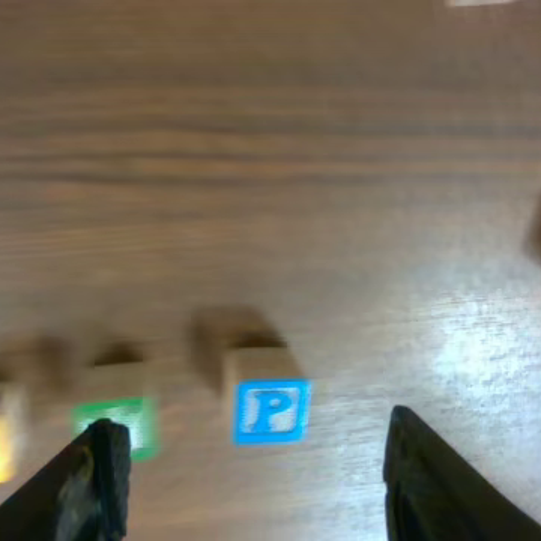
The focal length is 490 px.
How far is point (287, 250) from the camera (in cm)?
21.6
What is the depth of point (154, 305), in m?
0.214
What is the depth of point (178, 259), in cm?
21.0
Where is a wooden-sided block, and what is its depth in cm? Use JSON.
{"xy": [266, 383], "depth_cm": 20.1}
